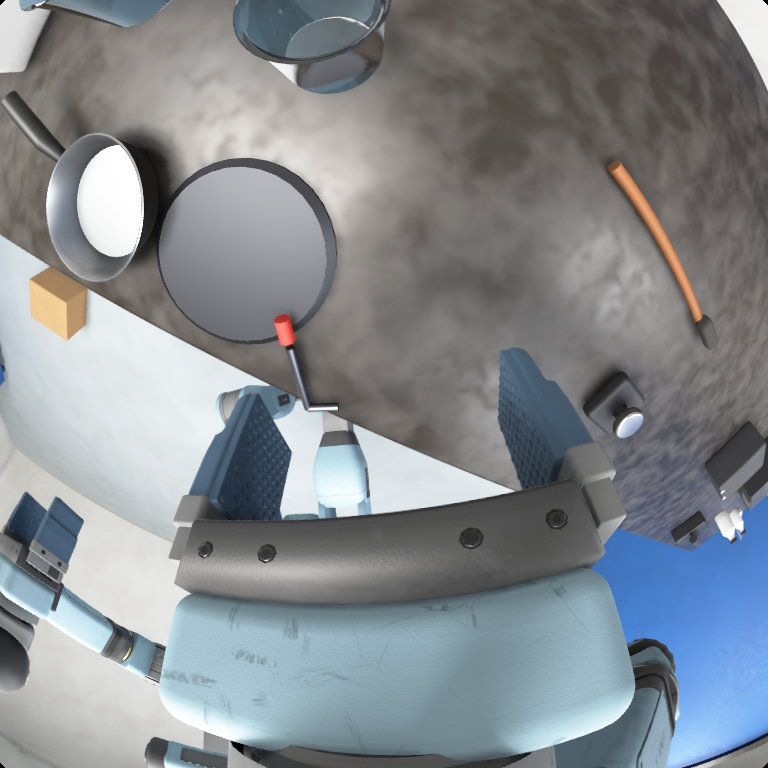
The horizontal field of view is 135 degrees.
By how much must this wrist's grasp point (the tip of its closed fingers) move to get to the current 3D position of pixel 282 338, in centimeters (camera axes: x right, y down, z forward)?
(-9.4, -5.2, 16.0)

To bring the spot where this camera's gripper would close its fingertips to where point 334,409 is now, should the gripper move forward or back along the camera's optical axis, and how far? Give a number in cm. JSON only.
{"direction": "forward", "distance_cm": 23.8}

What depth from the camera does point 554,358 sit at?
0.341 metres

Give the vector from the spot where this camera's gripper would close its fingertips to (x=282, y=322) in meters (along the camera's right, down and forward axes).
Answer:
(-0.091, -0.065, 0.149)

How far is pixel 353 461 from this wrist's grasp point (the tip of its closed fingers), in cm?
71.2

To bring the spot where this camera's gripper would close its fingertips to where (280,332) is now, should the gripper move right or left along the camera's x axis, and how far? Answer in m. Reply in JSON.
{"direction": "left", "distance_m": 0.095}

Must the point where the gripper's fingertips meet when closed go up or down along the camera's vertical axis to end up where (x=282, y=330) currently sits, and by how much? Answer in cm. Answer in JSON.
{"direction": "up", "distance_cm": 5.9}

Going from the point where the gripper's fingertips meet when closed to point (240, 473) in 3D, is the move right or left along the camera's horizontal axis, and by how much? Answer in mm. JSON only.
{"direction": "left", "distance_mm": 49}

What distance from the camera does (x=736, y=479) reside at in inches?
17.93

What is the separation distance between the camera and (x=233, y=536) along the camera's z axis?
65 millimetres

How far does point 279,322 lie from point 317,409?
0.407 feet

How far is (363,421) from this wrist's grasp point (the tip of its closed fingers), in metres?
0.267

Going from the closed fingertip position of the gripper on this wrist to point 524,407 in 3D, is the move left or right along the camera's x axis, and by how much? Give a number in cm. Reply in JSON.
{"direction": "right", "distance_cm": 4.3}

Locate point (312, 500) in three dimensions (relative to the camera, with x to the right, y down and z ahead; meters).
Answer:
(-0.510, 0.832, 2.182)

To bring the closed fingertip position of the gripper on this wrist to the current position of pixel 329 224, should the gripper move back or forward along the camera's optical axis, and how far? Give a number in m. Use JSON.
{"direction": "forward", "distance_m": 0.116}

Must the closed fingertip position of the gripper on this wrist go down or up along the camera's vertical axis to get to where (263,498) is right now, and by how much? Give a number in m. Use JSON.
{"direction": "down", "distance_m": 0.033}

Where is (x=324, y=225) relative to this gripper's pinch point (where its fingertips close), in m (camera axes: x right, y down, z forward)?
(-0.049, -0.142, 0.115)

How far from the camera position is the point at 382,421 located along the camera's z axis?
39.5 cm
